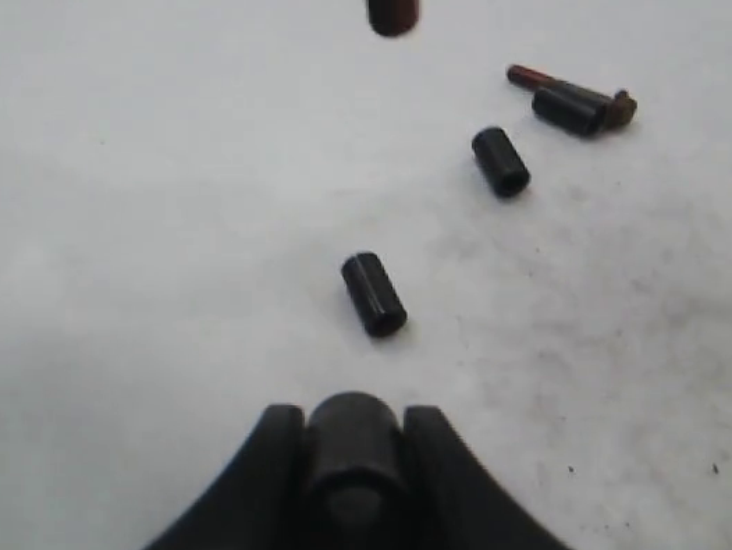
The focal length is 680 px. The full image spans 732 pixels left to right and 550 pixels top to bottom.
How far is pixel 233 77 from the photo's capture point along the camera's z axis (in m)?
0.41

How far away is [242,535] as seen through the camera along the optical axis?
0.251 feet

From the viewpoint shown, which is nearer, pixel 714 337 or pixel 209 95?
pixel 714 337

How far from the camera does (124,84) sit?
413mm

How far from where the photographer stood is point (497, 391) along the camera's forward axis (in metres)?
0.26

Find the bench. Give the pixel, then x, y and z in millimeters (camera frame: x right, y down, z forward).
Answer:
(118, 242), at (-118, -15, 325)

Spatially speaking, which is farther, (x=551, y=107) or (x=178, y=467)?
(x=551, y=107)

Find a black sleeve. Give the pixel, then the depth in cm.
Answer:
[352, 500], 9.4 cm

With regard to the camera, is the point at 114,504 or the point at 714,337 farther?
the point at 714,337

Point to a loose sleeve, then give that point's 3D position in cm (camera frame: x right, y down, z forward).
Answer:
(373, 294), at (0.3, 0.8, 27.8)

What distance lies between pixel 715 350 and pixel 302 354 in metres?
0.16

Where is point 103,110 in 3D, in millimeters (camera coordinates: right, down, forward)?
(-153, -96, 397)

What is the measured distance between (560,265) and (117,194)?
0.725 feet

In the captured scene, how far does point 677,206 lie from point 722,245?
28mm

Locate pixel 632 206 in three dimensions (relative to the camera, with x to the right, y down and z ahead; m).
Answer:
(0.125, -0.032, 0.321)

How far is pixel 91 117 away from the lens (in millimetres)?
393

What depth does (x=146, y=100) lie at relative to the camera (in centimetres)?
40.1

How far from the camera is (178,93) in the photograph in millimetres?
404

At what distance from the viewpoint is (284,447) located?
0.322 ft
